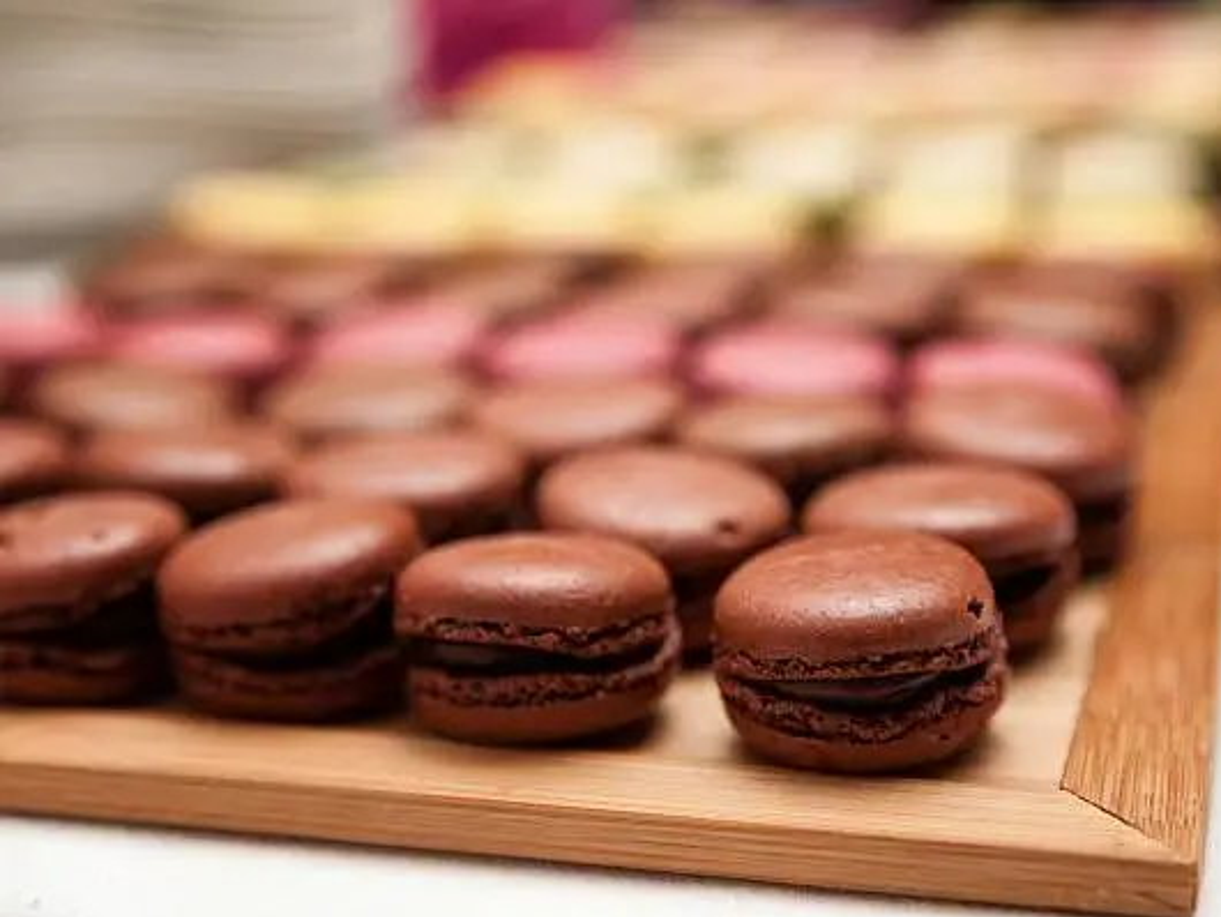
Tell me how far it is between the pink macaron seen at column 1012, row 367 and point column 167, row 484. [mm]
176 millimeters
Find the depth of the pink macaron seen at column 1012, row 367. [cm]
59.1 centimeters
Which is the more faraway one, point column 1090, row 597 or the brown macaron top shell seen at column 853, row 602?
point column 1090, row 597
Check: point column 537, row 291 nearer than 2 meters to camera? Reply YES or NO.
YES
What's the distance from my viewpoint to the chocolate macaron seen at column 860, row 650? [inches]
17.5 inches
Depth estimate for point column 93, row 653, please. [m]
0.489 meters
